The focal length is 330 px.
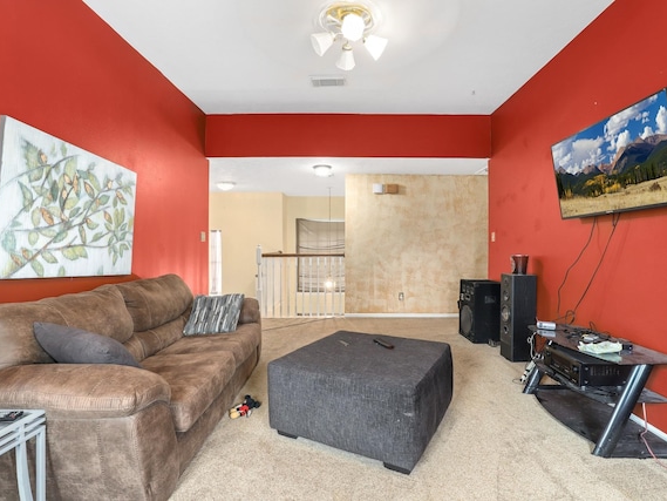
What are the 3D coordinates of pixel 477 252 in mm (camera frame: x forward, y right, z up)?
(5427, 2440, -38)

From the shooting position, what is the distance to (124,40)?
2.81 m

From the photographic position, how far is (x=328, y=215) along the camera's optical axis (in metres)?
8.23

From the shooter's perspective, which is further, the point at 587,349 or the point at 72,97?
the point at 72,97

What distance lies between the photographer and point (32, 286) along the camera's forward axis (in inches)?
79.4

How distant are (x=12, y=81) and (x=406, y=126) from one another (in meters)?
3.75

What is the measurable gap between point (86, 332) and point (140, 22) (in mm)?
2400

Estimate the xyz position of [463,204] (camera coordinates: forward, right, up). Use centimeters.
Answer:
(542, 220, 77)

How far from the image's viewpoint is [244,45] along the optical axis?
285 cm

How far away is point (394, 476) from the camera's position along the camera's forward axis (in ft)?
5.19

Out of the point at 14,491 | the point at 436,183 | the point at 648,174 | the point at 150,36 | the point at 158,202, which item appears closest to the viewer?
the point at 14,491

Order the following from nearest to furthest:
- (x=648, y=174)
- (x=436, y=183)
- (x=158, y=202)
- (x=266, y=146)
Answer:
(x=648, y=174), (x=158, y=202), (x=266, y=146), (x=436, y=183)

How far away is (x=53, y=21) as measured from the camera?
2139 millimetres

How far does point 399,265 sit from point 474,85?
290cm

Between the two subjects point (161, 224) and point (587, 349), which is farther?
point (161, 224)

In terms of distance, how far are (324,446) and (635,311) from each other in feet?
6.98

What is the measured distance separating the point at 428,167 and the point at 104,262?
4.14m

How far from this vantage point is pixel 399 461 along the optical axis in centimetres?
159

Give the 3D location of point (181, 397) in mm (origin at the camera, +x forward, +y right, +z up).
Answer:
(1606, -732, -707)

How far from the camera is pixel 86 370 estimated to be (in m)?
1.40

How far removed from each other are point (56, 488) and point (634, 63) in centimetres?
387

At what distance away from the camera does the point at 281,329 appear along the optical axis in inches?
182

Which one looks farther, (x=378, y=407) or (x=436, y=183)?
(x=436, y=183)
